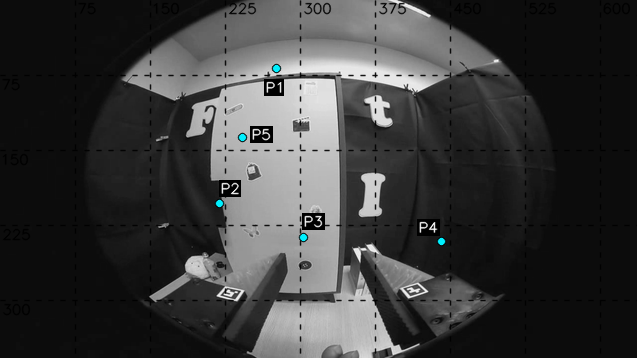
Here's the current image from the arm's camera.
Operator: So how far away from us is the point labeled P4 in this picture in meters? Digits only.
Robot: 0.751
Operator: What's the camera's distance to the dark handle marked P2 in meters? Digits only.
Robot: 0.393
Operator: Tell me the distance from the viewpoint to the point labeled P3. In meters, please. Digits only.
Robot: 0.437
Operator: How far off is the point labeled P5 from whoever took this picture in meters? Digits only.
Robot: 0.400
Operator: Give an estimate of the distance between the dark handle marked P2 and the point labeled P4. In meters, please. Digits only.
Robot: 1.133
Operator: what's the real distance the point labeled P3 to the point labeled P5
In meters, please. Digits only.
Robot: 0.365
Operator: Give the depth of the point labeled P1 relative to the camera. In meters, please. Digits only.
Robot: 0.863
